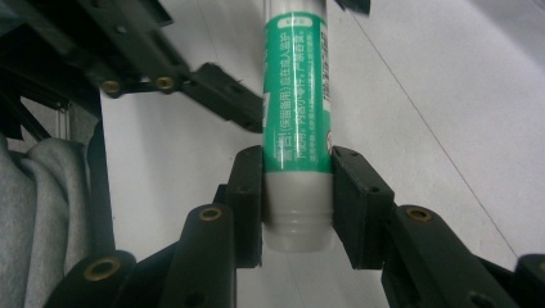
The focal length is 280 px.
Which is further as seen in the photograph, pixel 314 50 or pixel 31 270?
pixel 31 270

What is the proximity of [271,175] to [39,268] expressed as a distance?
0.278 meters

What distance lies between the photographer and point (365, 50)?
16.2 cm

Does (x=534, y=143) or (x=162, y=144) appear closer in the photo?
(x=534, y=143)

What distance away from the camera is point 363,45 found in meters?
0.164

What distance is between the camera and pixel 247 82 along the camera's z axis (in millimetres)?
184

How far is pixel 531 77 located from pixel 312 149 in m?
0.126

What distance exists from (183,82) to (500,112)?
0.474 feet

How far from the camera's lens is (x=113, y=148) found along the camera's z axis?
209mm

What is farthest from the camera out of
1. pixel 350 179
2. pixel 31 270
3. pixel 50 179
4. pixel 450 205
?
pixel 50 179

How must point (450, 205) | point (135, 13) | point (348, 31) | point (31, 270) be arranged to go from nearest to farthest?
point (135, 13)
point (450, 205)
point (348, 31)
point (31, 270)

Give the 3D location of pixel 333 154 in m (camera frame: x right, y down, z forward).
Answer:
(0.019, 0.000, 0.088)

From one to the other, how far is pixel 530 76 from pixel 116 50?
18.6 centimetres

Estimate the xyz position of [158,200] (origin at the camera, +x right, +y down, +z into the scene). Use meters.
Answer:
(-0.074, 0.031, 0.181)

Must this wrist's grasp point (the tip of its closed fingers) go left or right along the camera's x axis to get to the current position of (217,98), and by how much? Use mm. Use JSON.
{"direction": "left", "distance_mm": 31}

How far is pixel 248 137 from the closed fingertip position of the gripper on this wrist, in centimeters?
6.6

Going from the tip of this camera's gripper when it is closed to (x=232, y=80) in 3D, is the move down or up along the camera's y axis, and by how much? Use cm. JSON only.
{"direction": "up", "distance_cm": 4.0}

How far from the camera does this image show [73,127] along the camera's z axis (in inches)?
62.42

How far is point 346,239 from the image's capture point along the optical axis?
7.7cm

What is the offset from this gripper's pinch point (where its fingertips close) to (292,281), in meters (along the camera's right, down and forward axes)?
(0.001, 0.058, 0.027)

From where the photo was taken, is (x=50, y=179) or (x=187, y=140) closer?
(x=187, y=140)

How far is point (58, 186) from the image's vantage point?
293mm

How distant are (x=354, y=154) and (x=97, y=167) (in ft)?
1.066

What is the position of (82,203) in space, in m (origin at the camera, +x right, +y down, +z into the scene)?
(-0.195, 0.052, 0.286)

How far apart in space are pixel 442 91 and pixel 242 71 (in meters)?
0.119

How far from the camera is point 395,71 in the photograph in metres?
0.153

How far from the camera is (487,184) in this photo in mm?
124
